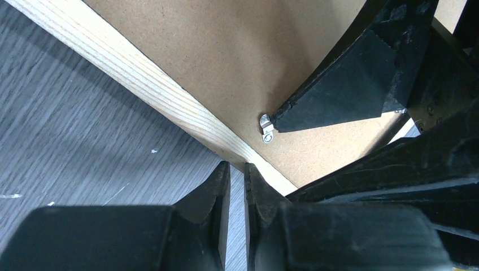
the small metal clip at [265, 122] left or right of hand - right
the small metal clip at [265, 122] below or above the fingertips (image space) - above
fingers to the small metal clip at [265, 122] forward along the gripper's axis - 2.3cm
